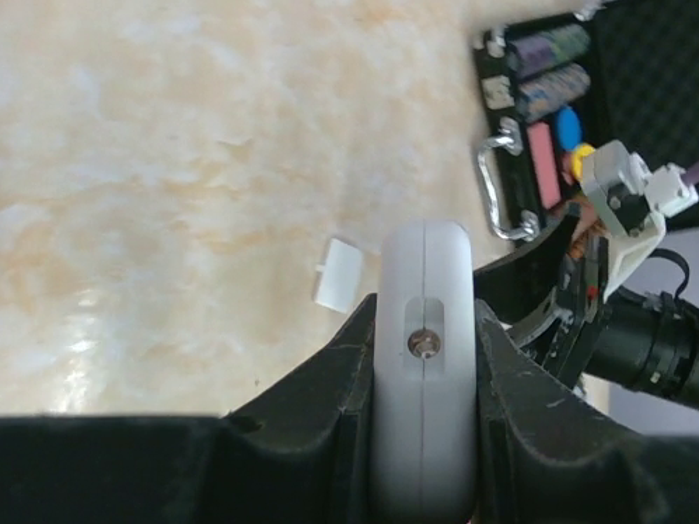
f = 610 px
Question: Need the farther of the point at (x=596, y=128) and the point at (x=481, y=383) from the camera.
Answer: The point at (x=596, y=128).

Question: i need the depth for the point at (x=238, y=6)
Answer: 38.7 centimeters.

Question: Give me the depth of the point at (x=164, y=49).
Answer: 35.1 centimeters.

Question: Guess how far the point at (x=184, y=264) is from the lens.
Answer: 36.2 centimeters.

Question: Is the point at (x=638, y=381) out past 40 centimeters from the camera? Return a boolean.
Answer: False

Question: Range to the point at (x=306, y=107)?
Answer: 42.6 centimeters.

